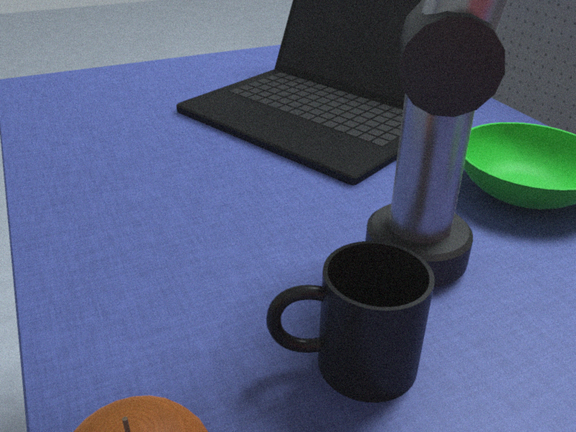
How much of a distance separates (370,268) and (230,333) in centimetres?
11.8

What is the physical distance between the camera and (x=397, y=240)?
0.480 m

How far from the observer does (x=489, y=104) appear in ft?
2.712

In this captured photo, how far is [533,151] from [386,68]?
23.9cm

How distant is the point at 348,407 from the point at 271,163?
35.0 centimetres

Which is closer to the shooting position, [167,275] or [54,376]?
[54,376]

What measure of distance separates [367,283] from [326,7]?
563mm

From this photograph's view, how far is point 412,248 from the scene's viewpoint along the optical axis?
470mm

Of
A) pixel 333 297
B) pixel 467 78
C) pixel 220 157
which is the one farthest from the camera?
pixel 220 157

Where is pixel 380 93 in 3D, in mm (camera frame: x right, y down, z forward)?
(129, -170, 801)

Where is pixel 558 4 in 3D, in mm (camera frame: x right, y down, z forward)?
(461, -360, 980)

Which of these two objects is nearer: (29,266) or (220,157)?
(29,266)

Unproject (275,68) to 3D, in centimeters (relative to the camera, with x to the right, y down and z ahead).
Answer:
(-2.0, -23.5, 91.3)

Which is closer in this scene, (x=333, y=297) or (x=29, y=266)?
(x=333, y=297)

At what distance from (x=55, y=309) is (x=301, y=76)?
1.818ft

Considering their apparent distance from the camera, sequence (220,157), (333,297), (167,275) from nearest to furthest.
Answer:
1. (333,297)
2. (167,275)
3. (220,157)

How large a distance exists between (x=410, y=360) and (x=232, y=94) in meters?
0.542

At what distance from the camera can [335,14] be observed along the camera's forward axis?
0.841 m

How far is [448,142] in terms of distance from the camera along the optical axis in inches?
16.81

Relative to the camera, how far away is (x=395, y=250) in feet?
1.290

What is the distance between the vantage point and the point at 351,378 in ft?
1.231

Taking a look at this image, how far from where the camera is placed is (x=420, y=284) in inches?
15.14

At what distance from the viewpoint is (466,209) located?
0.588 meters
